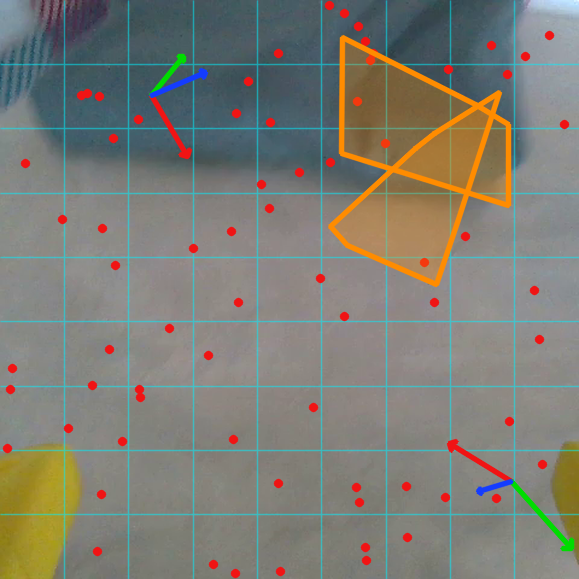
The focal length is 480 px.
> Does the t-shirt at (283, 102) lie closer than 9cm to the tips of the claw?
no
